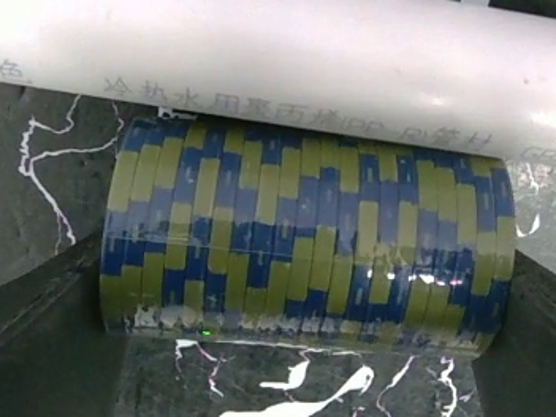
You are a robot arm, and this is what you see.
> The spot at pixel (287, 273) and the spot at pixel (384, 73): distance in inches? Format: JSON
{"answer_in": 1.4}
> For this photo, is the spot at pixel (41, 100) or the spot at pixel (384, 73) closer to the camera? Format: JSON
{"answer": "spot at pixel (384, 73)"}
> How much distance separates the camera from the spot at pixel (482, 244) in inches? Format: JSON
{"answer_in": 4.4}
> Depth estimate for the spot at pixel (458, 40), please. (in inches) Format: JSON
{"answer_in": 4.1}
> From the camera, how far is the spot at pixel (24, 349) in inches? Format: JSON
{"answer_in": 3.6}
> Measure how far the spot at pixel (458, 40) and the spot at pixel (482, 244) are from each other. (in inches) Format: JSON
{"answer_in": 1.3}
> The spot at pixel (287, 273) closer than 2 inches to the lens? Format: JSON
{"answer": false}
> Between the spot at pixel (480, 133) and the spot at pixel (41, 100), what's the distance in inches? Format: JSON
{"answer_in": 3.3}
